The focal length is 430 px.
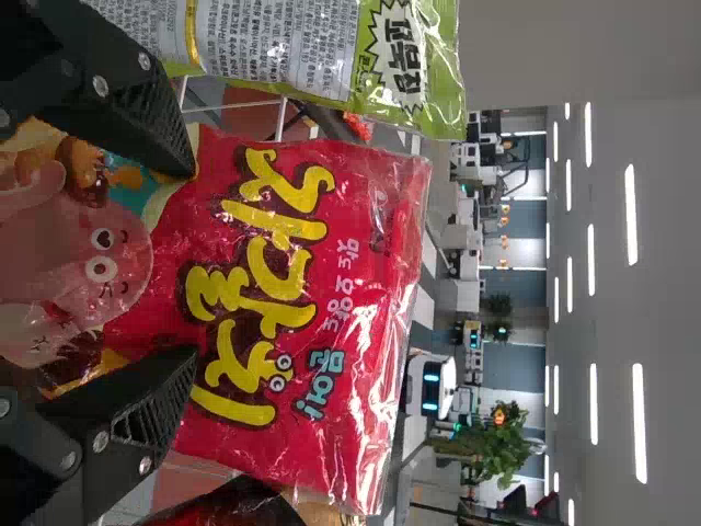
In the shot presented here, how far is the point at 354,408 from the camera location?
6.53 inches

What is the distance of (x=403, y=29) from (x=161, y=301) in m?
0.159

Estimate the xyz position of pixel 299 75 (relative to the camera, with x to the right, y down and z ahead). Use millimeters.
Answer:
(-26, -86, 198)

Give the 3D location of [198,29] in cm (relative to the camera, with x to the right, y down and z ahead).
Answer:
(-6.9, -10.2, 18.9)

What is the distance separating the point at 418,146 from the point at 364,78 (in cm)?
572.0

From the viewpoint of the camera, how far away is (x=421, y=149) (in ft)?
18.867

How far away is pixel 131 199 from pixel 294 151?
0.065m

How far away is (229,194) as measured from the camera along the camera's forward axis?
0.556 feet

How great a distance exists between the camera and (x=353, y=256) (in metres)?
0.164

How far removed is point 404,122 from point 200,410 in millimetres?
164

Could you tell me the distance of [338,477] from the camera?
0.166 meters

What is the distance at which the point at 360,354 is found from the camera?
6.53 inches

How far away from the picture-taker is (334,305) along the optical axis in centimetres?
16.6

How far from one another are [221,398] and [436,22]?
19.5 cm

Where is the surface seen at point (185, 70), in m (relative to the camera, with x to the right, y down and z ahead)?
(-0.082, -0.092, 0.207)

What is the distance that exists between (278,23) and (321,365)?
0.148 m

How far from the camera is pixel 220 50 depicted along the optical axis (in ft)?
0.630

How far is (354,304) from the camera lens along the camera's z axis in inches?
6.51
